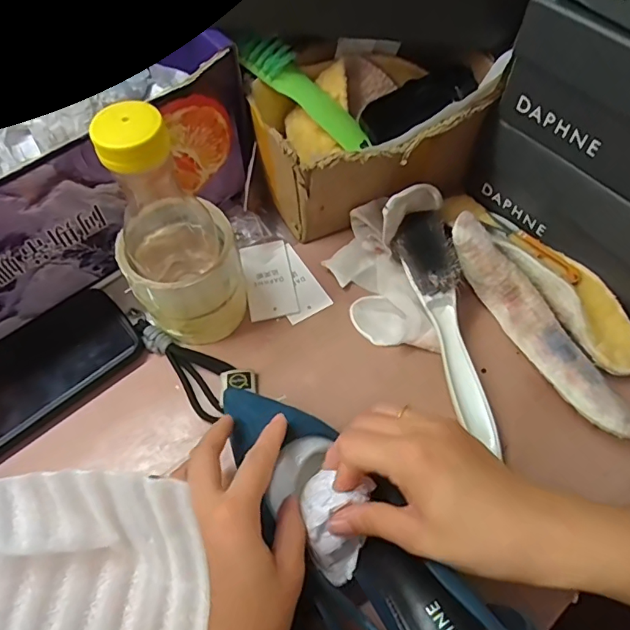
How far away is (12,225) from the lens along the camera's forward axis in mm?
337

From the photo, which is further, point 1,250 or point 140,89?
point 140,89

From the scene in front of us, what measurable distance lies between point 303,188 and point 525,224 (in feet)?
0.687

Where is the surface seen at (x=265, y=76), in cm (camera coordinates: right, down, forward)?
(-4.2, -20.2, 41.4)

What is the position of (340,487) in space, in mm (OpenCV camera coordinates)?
(15, 102, 288)

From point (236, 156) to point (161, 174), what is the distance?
173 mm

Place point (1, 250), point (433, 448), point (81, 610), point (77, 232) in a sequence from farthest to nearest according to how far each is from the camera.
point (77, 232), point (1, 250), point (433, 448), point (81, 610)

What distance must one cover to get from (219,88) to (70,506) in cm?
32.4

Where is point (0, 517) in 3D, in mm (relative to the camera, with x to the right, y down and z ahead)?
(-113, 73, 175)

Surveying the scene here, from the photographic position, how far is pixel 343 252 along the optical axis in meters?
0.446

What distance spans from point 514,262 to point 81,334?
369mm

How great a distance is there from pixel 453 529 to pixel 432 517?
0.036ft

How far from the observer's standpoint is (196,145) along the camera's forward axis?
1.335 feet

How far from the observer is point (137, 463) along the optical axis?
0.362m

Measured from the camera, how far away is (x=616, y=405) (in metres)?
0.346

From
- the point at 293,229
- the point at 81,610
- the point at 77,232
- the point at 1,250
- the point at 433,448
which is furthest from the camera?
the point at 293,229

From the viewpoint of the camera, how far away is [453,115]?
388 mm

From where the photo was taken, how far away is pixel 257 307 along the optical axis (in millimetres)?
428

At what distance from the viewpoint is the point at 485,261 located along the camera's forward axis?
0.403 meters

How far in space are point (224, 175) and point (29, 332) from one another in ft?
0.719

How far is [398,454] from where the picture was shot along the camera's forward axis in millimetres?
251

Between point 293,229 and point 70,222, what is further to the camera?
point 293,229

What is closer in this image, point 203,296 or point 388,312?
point 203,296
